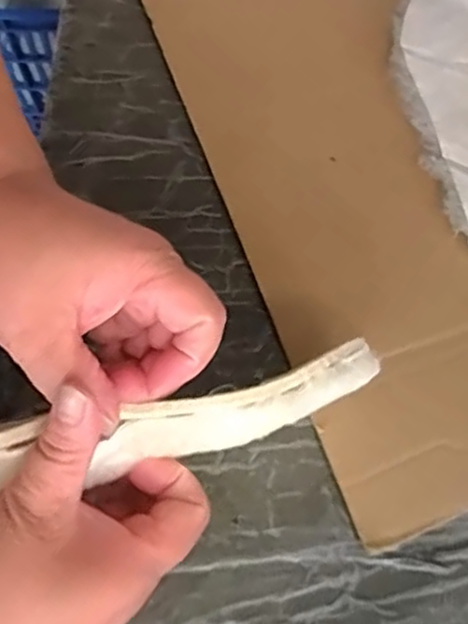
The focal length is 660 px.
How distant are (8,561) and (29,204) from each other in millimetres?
131

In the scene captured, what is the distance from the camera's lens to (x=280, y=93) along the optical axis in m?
0.502

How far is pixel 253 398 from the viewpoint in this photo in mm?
309

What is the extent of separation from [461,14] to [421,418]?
1.125 ft

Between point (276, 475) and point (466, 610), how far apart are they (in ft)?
0.383

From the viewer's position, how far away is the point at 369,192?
452 millimetres

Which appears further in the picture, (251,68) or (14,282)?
(251,68)

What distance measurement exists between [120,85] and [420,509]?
36.8 cm

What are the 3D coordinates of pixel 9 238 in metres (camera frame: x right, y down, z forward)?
(-0.087, -0.031, 0.275)

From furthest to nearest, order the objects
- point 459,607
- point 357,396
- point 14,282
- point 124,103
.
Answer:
point 124,103, point 357,396, point 459,607, point 14,282

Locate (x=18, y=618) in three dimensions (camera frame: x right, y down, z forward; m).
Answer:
(-0.069, 0.099, 0.258)

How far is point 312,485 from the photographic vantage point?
15.04 inches

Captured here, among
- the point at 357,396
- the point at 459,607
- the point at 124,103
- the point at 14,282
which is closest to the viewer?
the point at 14,282

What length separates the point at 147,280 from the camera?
0.279m

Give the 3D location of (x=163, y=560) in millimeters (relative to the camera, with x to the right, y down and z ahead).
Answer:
(-25, 94, 291)

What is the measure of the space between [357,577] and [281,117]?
311 mm

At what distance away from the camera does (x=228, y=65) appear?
1.733ft

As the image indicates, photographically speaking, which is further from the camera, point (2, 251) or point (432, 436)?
point (432, 436)

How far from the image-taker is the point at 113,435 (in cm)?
30.2

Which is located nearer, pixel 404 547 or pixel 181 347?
pixel 181 347

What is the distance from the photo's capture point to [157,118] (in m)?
0.496

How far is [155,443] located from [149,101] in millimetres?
297

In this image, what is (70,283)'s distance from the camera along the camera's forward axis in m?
0.273
